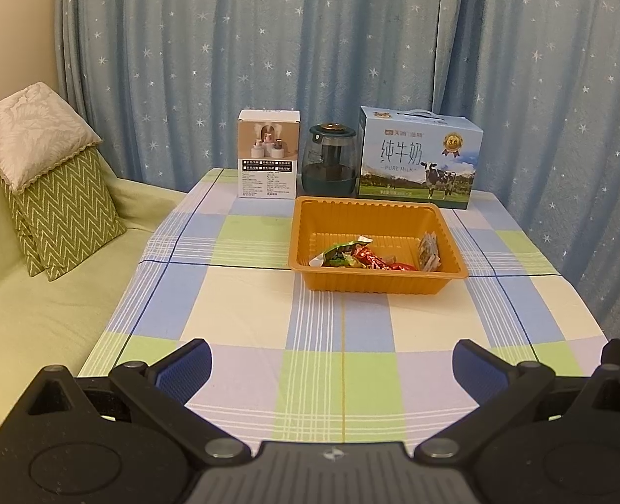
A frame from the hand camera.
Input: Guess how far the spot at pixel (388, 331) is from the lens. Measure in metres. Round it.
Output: 0.51 m
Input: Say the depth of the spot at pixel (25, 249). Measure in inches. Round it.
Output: 40 in
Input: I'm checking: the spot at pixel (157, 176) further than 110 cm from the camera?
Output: Yes
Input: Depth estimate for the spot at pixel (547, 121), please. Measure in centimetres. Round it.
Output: 82 cm
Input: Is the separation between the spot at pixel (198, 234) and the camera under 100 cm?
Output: Yes
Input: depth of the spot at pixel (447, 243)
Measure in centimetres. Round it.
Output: 59 cm
